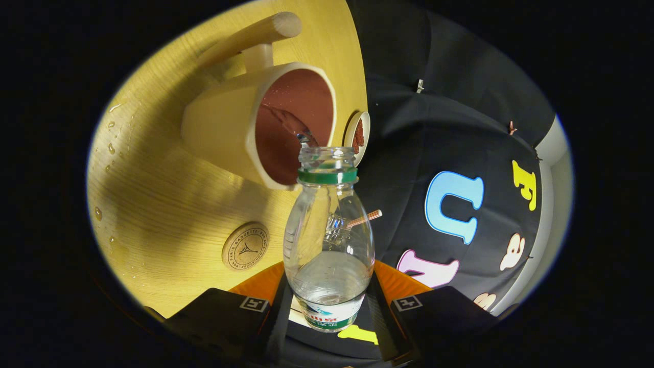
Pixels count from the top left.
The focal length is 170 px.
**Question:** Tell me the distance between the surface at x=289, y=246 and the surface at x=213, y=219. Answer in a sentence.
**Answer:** The Euclidean distance from the surface at x=289, y=246 to the surface at x=213, y=219 measures 11.7cm.

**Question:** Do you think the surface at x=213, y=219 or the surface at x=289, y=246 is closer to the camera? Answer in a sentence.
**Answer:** Looking at the surface at x=213, y=219 and the surface at x=289, y=246, the camera sits closer to the surface at x=289, y=246.

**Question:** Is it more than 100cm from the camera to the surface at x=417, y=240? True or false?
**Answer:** false

